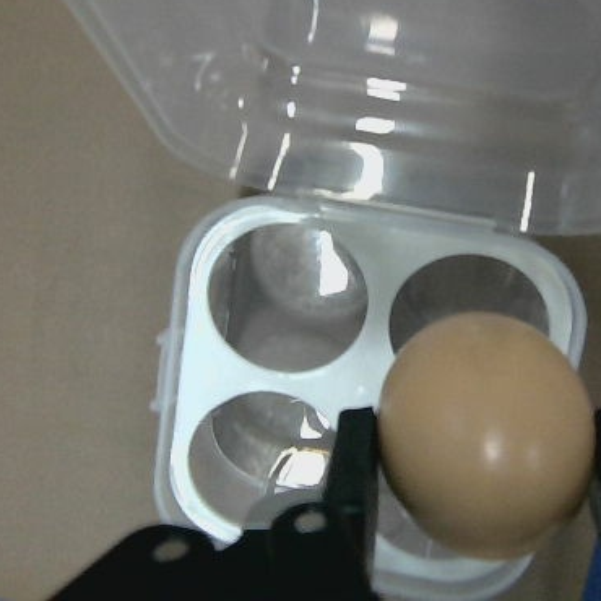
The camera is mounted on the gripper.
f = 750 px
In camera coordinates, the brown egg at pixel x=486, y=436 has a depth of 127 mm.
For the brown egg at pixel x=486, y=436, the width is 39 mm.
